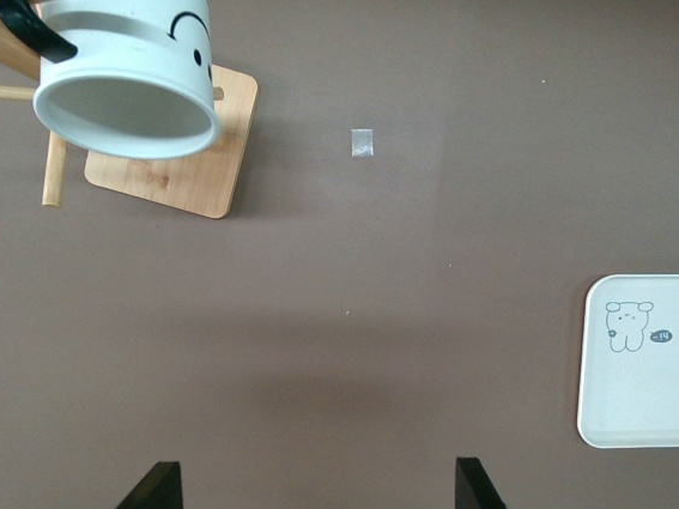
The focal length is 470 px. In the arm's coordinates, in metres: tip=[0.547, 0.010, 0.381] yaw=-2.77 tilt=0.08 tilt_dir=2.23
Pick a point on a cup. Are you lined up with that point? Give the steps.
Cup: pixel (149, 104)
Spot straight below the gripper: (335, 292)
Gap right in the image ≈ -0.111 m
Gap up in the image ≈ 0.160 m
Image right, in the arm's axes = (cos(yaw), sin(yaw)) = (cos(-2.77), sin(-2.77)) = (-0.932, -0.363)
Image up, in the arm's axes = (-sin(yaw), cos(yaw)) = (0.363, -0.932)
Move = gap right × image right + gap up × image up = -0.111 × (-0.932, -0.363) + 0.160 × (0.363, -0.932) = (0.162, -0.109) m
Goal = tip + move = (0.547, 0.010) + (0.162, -0.109) = (0.709, -0.099) m
Length of the move = √(0.162² + (-0.109)²) = 0.195 m
Lined up (within 0.02 m)? 0.195 ≥ 0.02, so no
